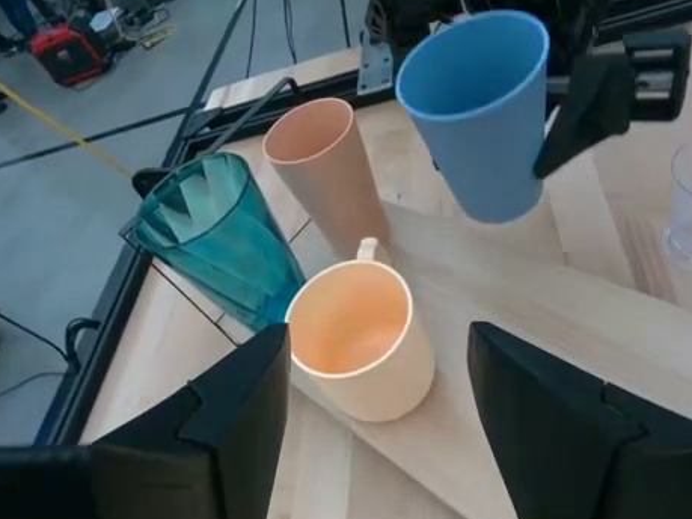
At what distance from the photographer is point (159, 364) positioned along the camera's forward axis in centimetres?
51.7

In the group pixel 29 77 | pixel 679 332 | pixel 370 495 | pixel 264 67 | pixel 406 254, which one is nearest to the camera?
pixel 679 332

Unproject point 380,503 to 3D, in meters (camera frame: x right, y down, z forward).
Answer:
(0.025, 0.178, 0.356)

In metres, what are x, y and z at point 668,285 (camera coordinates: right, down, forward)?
(0.251, 0.021, 0.381)

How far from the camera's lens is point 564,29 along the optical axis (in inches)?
12.09

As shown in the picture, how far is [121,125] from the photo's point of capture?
3.019 meters

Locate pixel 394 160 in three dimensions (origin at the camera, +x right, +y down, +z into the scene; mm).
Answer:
(58, -119, 591)

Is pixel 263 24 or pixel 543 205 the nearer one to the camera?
pixel 543 205

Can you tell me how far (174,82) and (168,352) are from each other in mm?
3066

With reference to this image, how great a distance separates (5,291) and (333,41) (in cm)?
212.9

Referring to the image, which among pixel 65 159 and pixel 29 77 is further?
pixel 29 77

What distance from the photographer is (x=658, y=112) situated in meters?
0.298

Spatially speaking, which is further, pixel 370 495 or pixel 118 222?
pixel 118 222

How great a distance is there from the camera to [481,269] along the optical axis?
39.7 cm

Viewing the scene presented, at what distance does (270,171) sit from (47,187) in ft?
8.855

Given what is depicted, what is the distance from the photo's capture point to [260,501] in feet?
0.262

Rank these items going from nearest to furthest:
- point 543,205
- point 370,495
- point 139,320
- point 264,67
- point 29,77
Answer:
point 370,495 → point 543,205 → point 139,320 → point 264,67 → point 29,77

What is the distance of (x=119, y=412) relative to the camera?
1.625 ft

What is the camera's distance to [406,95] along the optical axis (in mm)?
273

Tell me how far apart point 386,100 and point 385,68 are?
0.048 m

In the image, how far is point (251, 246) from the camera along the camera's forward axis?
0.329 m

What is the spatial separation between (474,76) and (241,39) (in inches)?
130.77

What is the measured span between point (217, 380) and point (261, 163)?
0.636 meters
